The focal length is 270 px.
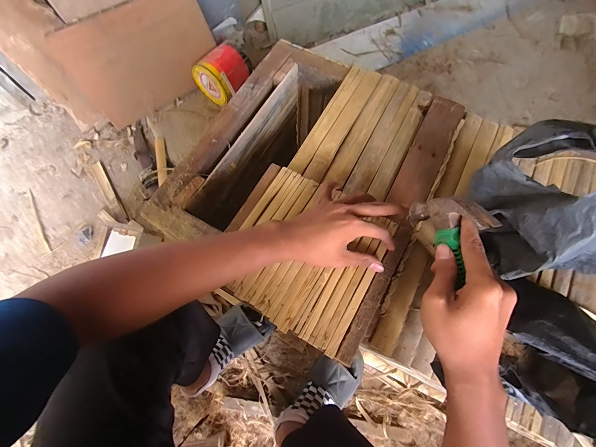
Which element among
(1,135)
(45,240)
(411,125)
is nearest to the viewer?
(411,125)

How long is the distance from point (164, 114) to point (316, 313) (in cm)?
98.2

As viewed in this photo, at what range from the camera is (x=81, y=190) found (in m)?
0.969

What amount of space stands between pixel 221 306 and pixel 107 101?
82.7 cm

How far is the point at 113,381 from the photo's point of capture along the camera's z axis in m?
0.368

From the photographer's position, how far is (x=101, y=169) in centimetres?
97.7

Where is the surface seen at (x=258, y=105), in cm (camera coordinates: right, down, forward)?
(-8.0, -23.6, 54.3)

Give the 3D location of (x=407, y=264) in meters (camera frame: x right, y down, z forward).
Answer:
(0.166, 0.062, 0.412)

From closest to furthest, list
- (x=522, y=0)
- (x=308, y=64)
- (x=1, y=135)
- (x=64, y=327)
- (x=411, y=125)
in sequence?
(x=64, y=327), (x=411, y=125), (x=308, y=64), (x=1, y=135), (x=522, y=0)

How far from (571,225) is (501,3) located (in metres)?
1.632

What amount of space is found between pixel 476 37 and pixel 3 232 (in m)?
1.965

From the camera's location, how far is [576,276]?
1.346 ft

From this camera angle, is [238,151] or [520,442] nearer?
[238,151]

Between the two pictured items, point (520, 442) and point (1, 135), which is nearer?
point (520, 442)

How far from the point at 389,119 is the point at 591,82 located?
4.406ft

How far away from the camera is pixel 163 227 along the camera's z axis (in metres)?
0.450

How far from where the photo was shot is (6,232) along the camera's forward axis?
34.53 inches

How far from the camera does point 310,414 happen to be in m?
0.607

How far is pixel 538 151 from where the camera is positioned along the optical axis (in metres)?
0.252

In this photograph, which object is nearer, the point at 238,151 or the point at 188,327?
the point at 188,327

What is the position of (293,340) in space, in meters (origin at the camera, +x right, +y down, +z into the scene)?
(-0.011, 0.323, 0.755)

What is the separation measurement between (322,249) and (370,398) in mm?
596

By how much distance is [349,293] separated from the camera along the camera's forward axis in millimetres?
364
